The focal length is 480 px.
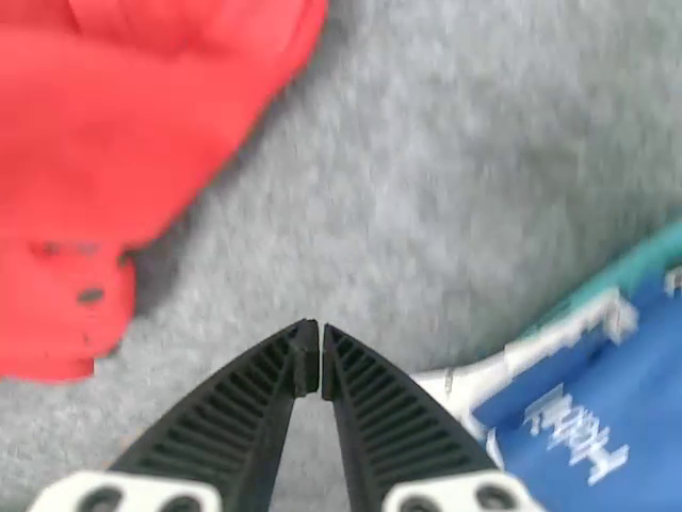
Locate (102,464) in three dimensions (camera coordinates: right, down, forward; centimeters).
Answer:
(-12.9, 10.8, 25.1)

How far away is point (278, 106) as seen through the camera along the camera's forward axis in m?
0.205

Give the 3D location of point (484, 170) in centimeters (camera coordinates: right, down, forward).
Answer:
(6.0, -3.9, 21.7)

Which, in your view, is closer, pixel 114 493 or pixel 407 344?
pixel 114 493

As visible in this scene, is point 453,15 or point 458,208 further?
point 458,208

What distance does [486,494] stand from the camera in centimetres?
7.6

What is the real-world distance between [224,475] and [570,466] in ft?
0.583

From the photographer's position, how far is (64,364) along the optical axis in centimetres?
19.4

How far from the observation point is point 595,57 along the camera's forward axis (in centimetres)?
20.6

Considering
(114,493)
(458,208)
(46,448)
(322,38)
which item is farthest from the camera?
(46,448)

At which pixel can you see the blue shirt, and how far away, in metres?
(577, 415), 0.188 metres

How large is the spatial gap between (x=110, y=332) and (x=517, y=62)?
202mm

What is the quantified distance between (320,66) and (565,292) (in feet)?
0.512

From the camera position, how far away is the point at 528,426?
0.624 ft

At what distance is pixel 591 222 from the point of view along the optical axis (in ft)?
0.741

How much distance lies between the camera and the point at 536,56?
0.205 meters

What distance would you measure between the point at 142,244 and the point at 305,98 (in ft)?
0.324

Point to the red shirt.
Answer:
(116, 128)

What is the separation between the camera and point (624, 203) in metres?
0.224
